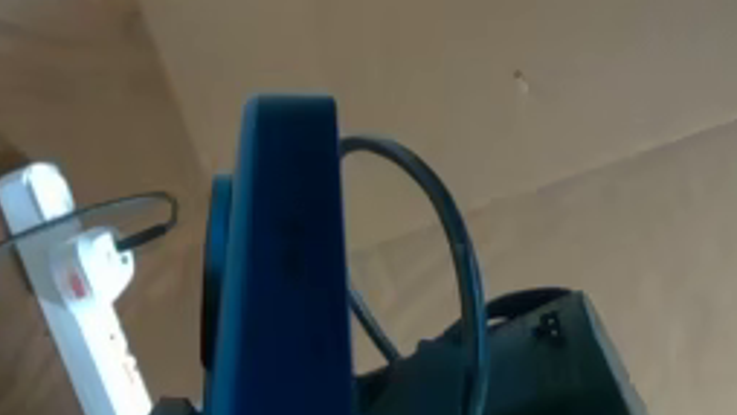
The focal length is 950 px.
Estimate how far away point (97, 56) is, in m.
0.919
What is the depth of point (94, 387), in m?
0.648
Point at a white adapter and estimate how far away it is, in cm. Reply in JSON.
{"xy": [73, 262], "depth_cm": 62.6}
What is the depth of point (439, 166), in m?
0.972
